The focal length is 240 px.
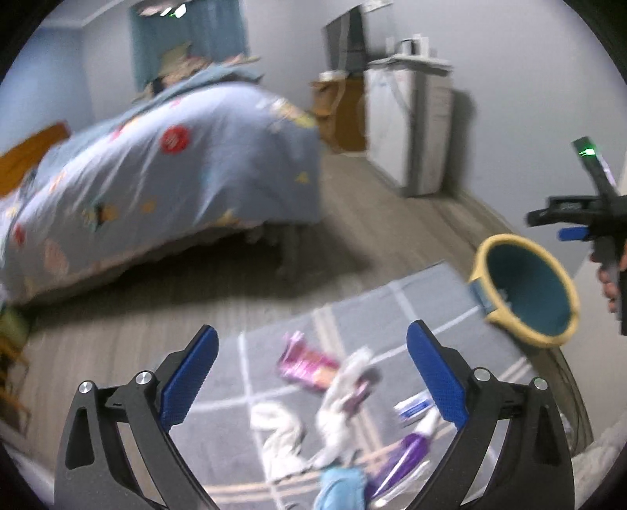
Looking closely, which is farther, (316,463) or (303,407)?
(303,407)

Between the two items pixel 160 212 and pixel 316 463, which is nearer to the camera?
pixel 316 463

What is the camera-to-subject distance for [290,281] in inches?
27.90

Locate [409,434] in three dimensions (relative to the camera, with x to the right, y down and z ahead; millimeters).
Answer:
(106, 196, 200)

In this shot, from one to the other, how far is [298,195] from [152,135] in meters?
0.421

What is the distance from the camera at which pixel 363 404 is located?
25.2 cm

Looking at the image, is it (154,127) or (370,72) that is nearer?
(154,127)

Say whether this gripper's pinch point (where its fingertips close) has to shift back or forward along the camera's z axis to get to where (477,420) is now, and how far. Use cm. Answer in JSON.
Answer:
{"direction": "back", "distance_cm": 8.6}

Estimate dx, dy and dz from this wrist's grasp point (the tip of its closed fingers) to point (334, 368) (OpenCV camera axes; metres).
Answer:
(0.026, 0.100, 0.144)

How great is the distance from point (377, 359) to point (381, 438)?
10.9 centimetres

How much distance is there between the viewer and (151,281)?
0.757 m

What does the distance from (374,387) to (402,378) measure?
0.038 m

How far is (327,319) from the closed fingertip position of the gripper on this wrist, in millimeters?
224

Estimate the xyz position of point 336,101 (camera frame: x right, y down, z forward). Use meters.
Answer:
(0.133, -0.956, 1.243)

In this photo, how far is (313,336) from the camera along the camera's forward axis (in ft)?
1.078

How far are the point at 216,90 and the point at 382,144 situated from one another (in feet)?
2.656

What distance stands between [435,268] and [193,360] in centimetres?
40.8

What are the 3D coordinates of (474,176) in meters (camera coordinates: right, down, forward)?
(0.698, -0.357, 0.835)

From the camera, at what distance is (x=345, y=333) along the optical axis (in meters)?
0.327

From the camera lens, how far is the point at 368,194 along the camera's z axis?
1058mm

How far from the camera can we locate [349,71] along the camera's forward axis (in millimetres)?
1147

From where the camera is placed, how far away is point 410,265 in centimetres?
72.2

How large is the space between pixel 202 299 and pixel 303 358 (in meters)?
0.526

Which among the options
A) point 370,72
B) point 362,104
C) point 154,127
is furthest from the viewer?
point 362,104

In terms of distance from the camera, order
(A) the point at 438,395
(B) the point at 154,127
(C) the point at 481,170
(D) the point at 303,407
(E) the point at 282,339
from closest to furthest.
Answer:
(A) the point at 438,395, (D) the point at 303,407, (E) the point at 282,339, (B) the point at 154,127, (C) the point at 481,170

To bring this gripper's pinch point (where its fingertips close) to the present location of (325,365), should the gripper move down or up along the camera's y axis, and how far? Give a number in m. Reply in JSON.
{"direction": "down", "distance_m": 0.096}

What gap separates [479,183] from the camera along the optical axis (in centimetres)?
81.8
